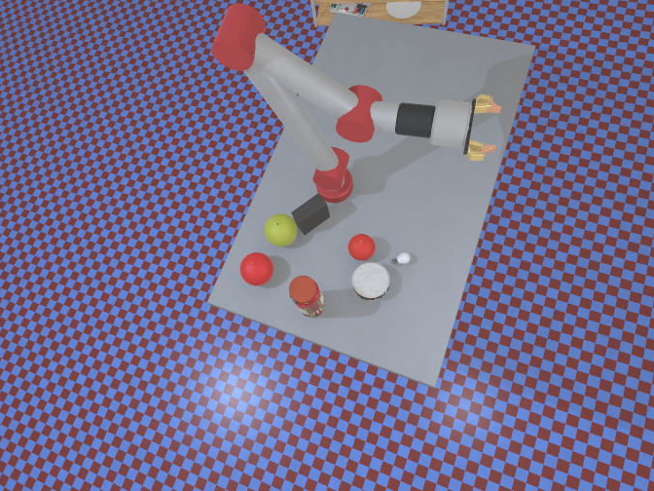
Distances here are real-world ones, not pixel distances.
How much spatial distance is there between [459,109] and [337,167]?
1.138 ft

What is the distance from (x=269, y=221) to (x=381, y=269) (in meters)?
0.283

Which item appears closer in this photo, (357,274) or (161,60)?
(357,274)

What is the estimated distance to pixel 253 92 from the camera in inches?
90.11

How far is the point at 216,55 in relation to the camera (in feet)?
2.557

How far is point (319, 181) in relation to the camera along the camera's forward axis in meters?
1.128

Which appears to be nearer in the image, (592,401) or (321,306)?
(321,306)

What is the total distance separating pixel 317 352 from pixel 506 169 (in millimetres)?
1051

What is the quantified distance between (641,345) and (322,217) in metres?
1.288

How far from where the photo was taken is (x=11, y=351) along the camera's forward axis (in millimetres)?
1974

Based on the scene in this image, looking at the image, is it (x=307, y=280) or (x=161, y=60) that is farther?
(x=161, y=60)

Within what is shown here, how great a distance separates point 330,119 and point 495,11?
1.453 metres

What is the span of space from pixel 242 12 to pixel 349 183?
1.689 ft

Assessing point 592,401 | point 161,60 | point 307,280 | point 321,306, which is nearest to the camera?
point 307,280

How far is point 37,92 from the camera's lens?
2.452 m

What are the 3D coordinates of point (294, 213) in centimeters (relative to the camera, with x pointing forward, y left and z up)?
(112.1, 7.6, 7.3)

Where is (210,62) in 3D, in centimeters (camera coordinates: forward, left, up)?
(238.1, 57.9, 90.9)

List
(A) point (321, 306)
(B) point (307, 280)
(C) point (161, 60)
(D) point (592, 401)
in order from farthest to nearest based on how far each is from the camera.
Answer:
(C) point (161, 60) > (D) point (592, 401) > (A) point (321, 306) > (B) point (307, 280)

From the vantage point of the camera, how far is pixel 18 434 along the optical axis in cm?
185.0

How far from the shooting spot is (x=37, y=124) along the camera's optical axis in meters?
2.378

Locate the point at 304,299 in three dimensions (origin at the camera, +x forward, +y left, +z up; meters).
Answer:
(0.981, 0.047, -0.109)

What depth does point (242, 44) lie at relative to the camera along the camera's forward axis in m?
0.748

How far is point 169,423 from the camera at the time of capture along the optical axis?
1.806m
